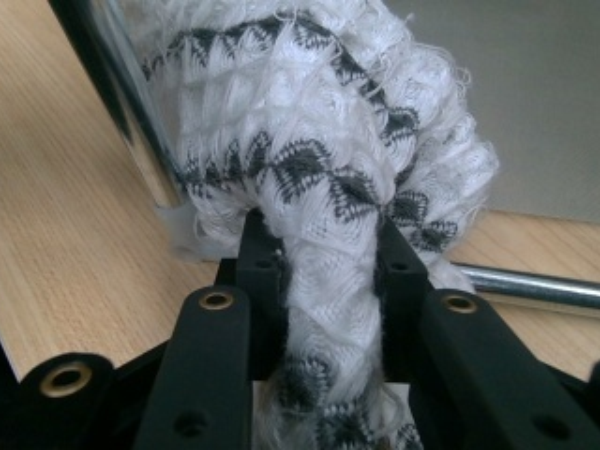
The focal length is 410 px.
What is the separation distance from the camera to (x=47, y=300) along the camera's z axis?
0.118m

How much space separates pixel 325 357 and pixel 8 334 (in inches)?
3.88

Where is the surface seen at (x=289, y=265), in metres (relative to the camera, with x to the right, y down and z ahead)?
(-0.002, 0.008, 0.079)

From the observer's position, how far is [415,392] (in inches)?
2.97

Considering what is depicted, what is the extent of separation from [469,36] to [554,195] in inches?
3.68

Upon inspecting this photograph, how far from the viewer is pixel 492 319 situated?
0.069m

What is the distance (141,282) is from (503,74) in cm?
16.8

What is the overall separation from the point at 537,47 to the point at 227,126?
0.172 m

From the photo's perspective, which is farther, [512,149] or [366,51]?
[512,149]

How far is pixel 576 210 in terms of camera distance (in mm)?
138

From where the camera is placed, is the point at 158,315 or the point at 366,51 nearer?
the point at 366,51

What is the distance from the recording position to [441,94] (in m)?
0.094

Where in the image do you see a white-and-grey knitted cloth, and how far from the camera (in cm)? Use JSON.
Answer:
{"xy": [325, 120], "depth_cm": 7.9}

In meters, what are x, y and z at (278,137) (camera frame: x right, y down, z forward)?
(-0.004, -0.017, 0.079)

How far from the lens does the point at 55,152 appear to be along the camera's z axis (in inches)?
6.02

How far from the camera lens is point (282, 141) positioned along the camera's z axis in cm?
7.9

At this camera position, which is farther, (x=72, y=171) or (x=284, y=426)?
(x=72, y=171)

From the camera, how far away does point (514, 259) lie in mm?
128
